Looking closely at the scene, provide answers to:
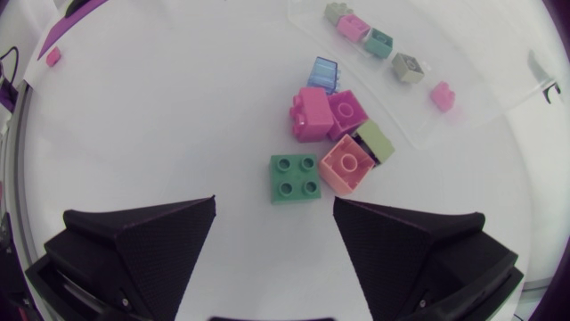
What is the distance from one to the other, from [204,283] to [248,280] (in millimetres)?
32

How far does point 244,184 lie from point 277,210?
0.031 metres

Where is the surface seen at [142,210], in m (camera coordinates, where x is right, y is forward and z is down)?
(-0.047, 0.058, 0.021)

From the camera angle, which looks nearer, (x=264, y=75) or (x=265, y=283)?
(x=265, y=283)

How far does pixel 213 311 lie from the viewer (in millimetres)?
107

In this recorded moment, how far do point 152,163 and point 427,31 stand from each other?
21.39 inches

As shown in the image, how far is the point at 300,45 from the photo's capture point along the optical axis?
0.206 metres

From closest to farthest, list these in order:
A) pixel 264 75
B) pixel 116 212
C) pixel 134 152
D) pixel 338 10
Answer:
pixel 116 212 < pixel 134 152 < pixel 264 75 < pixel 338 10

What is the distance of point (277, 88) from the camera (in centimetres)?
17.9

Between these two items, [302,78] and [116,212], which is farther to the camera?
[302,78]

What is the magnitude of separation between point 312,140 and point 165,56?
181 millimetres

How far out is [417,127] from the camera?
0.606 feet

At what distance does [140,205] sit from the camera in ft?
0.421

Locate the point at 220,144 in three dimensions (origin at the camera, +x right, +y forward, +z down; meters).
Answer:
(-0.044, 0.154, -0.005)

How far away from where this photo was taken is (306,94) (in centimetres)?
14.2

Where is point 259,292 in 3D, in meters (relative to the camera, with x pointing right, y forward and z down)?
(-0.012, 0.117, 0.101)

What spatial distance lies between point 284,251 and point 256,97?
0.127m

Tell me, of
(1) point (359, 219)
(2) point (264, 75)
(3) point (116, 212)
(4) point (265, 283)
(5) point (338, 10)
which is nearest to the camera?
(3) point (116, 212)

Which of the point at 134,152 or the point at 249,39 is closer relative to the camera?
the point at 134,152

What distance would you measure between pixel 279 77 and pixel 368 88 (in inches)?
3.76

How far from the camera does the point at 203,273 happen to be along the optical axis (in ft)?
0.386

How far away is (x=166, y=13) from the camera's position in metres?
0.216

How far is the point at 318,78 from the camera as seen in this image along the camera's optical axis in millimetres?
154
